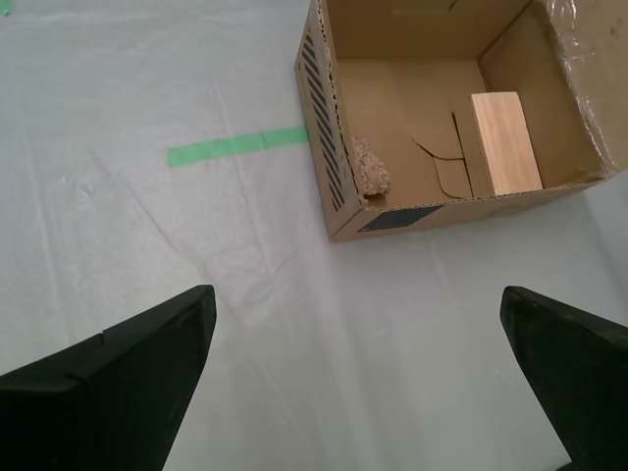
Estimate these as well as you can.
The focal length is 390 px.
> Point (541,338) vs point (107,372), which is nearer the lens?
Point (107,372)
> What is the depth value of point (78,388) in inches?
2.2 inches
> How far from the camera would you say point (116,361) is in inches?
2.5 inches
